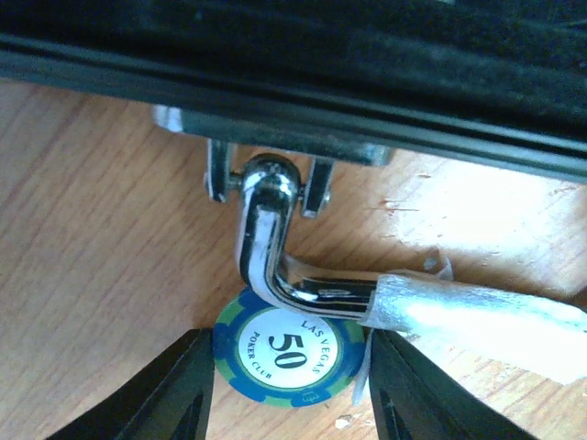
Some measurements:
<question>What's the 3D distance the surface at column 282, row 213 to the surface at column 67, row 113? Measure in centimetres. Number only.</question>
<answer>5.1</answer>
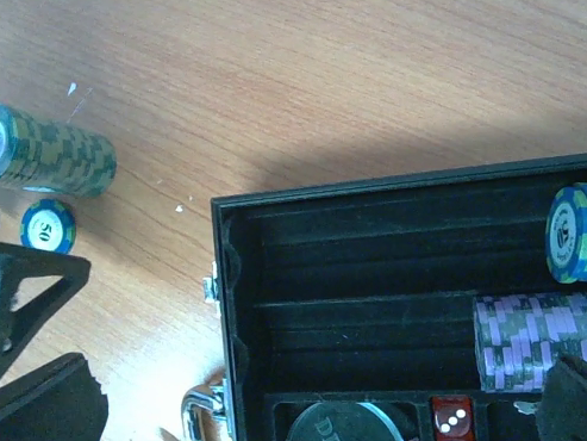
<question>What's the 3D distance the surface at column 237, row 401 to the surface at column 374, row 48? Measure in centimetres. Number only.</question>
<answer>18.5</answer>
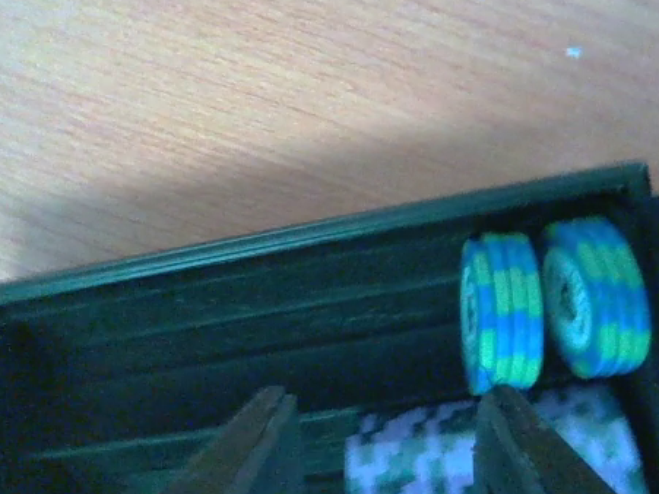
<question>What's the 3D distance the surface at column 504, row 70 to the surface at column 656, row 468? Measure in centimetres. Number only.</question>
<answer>11.4</answer>
